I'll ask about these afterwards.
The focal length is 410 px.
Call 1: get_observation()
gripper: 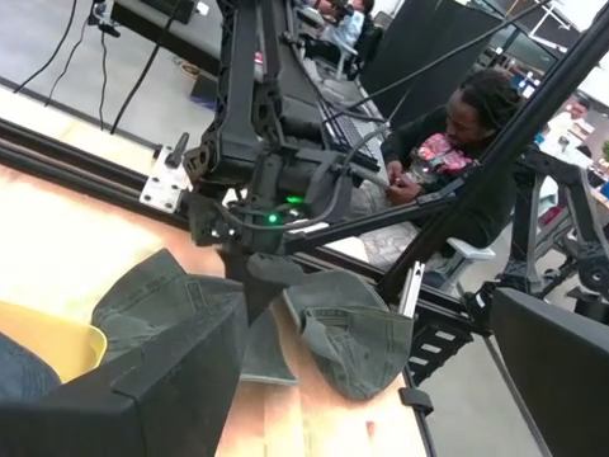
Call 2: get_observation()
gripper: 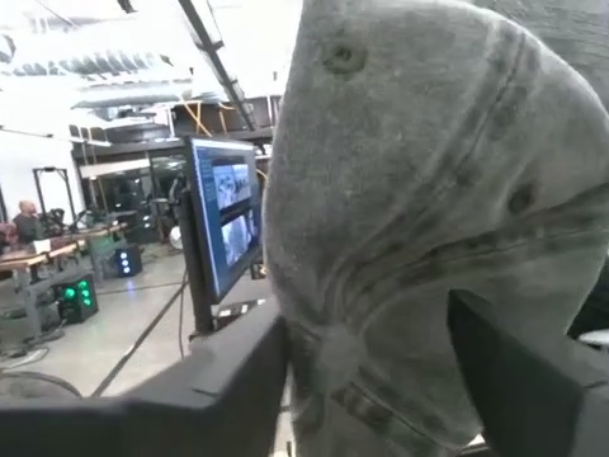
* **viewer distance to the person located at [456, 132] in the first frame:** 143.0 cm
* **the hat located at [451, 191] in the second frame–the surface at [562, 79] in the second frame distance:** 3.4 cm
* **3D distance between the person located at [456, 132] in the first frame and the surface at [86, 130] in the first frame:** 117.3 cm
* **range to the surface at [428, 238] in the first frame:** 68.2 cm
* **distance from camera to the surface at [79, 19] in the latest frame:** 454.0 cm
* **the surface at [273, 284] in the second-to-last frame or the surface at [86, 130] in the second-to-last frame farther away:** the surface at [86, 130] in the second-to-last frame
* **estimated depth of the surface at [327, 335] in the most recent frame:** 10.1 cm
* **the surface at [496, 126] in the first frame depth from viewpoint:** 130.8 cm
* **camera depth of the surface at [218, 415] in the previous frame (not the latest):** 8.7 cm
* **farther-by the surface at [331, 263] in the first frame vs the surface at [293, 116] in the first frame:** 30.5 cm
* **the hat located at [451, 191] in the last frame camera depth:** 8.7 cm
